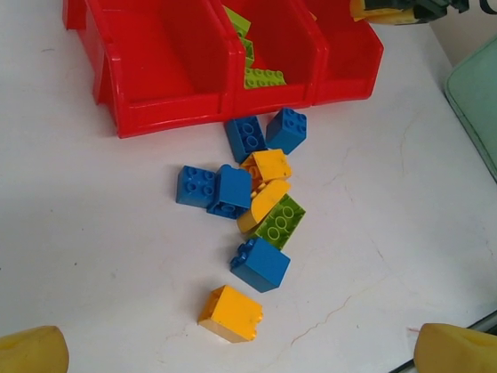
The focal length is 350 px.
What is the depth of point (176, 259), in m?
0.31
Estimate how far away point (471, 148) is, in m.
0.62
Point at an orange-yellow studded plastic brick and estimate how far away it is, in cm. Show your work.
Location: (230, 315)
Opposite edges: (207, 302), (256, 327)
Span in the image = sqrt((256 - 207)**2 + (327 - 302)**2) = 55 px
Real span ~ 4.7 cm
Depth = focal length * real span / span in the image = 350 * 4.7 / 55 = 29.9 cm
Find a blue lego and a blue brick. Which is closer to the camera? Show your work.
Blue lego: at (260, 264), depth ~ 30.9 cm
Blue brick: at (244, 133), depth ~ 36.7 cm
Comparison: 30.9 < 36.7
Answer: blue lego
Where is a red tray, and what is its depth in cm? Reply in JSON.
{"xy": [167, 58], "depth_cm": 38.6}
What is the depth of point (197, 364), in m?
0.29
